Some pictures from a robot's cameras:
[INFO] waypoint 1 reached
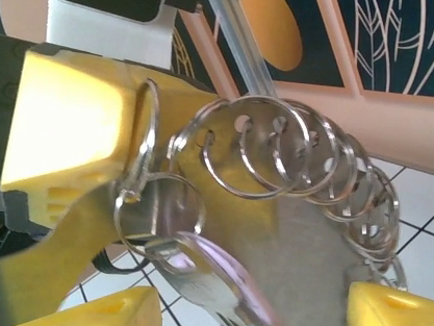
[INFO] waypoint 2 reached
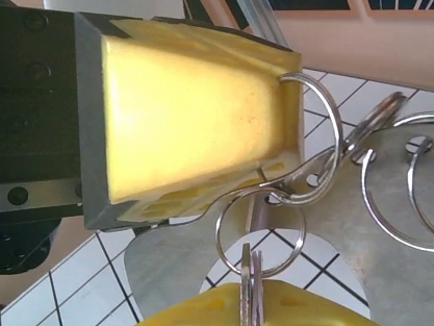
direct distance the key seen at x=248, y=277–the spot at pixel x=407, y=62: 60.6 cm.
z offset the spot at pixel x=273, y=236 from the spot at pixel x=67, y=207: 37.6 cm.
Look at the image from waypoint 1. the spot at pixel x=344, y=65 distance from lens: 64.0 cm.
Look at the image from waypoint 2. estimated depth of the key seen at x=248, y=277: 8.1 cm.
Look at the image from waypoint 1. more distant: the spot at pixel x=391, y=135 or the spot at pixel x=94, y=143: The spot at pixel x=391, y=135.
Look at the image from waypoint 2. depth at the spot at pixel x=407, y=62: 59.1 cm.
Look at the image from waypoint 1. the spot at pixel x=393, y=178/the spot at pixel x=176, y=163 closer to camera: The spot at pixel x=176, y=163.
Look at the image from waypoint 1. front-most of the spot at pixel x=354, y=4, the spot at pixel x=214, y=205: The spot at pixel x=214, y=205.
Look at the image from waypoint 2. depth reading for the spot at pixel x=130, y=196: 8.6 cm.
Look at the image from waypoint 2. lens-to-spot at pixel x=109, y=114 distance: 8.4 cm.
